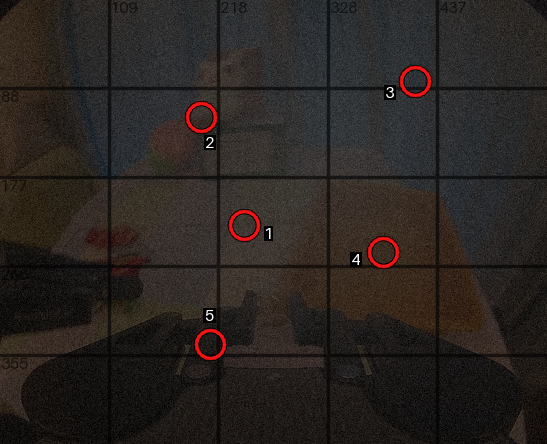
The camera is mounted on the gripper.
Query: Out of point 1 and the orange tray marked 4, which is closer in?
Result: The orange tray marked 4
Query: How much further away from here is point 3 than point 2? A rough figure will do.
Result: Approximately 3 inches
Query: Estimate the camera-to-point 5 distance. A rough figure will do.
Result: Approximately 3 inches
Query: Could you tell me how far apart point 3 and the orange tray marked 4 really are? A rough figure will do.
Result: Approximately 25 inches
